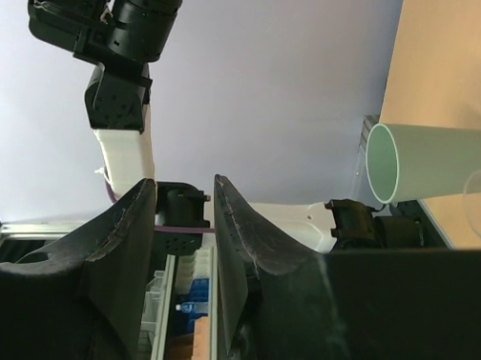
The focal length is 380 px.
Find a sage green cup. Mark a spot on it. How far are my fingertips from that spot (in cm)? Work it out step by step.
Where the fingertips would meet: at (184, 183), depth ≈ 14.9 cm
Sage green cup: at (417, 162), depth ≈ 36.4 cm
Forward = object depth - fingertip depth = 36.4 - 14.9 = 21.5 cm
Right of the fingertips ≈ 21.9 cm
Down from the fingertips ≈ 0.8 cm
Distance = sqrt(forward^2 + right^2 + down^2) = sqrt(21.5^2 + 21.9^2 + 0.8^2) = 30.7 cm
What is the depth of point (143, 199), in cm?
11.9
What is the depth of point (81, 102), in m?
0.805
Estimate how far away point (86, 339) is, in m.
0.064
